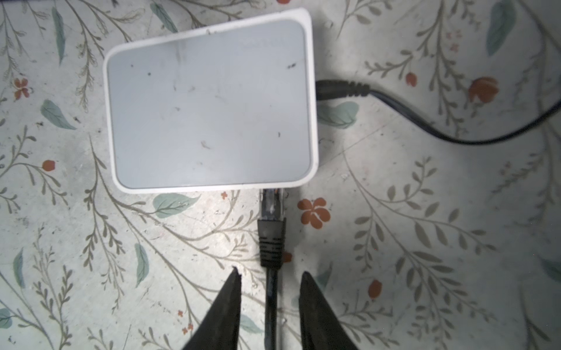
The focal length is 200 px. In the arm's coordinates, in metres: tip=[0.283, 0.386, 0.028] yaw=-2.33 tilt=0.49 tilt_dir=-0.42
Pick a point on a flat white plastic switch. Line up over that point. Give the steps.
Flat white plastic switch: pixel (209, 103)
Where the gripper would land: (269, 279)
Gap right in the picture ≈ -0.026 m
Gap up in the picture ≈ 0.079 m
Picture right, in the arm's axes = (cos(yaw), sin(yaw)) = (cos(-2.33), sin(-2.33)) = (-0.688, -0.725)
Picture up, in the arm's axes = (-sin(yaw), cos(yaw)) = (0.725, -0.688)
Move = gap right × picture right + gap up × picture up = -0.026 × (-0.688, -0.725) + 0.079 × (0.725, -0.688) = (0.075, -0.036) m
Target = tip + move = (0.283, 0.386) + (0.075, -0.036) = (0.358, 0.350) m
Distance to move = √(0.075² + (-0.036)²) = 0.083 m
Already lined up (within 0.02 m)? 0.083 ≥ 0.02, so no
